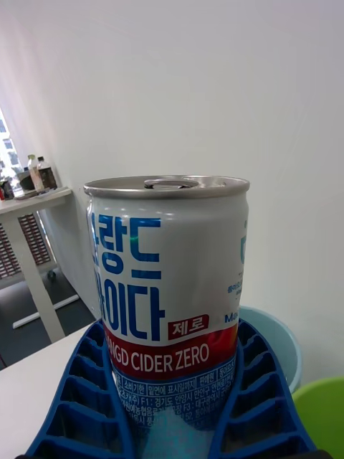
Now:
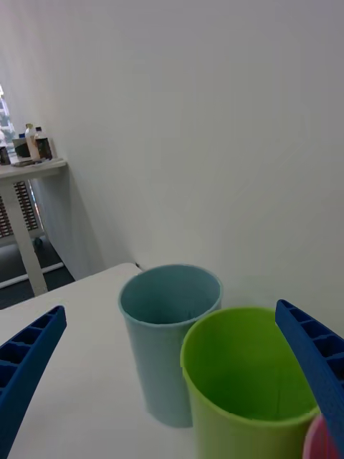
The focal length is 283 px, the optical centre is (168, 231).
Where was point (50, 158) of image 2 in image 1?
[55, 187]
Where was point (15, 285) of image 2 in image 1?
[30, 322]
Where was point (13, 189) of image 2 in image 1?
[18, 224]
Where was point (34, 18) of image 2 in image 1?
[28, 46]
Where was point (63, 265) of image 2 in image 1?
[78, 297]
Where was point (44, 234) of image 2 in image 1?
[57, 267]
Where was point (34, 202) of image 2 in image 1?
[45, 234]
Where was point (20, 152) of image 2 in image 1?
[25, 185]
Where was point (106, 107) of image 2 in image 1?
[107, 122]
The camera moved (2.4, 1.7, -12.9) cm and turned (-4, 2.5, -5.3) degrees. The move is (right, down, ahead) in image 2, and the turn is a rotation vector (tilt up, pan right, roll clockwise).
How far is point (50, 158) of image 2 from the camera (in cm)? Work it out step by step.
Same point in image 1: (55, 187)
Lens distortion: small
Without the rotation = (55, 187) rotated by (4, -2.5, 5.3) degrees = (44, 154)
Disparity in x = 44 − 50 = -6 px, too small to triangulate
Depth ≈ 166.6 cm
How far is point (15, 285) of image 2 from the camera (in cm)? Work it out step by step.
Same point in image 1: (30, 322)
Lens distortion: small
Without the rotation = (30, 322) rotated by (4, -2.5, 5.3) degrees = (10, 289)
Disparity in x = 10 − 15 = -5 px, too small to triangulate
Depth ≈ 267.8 cm
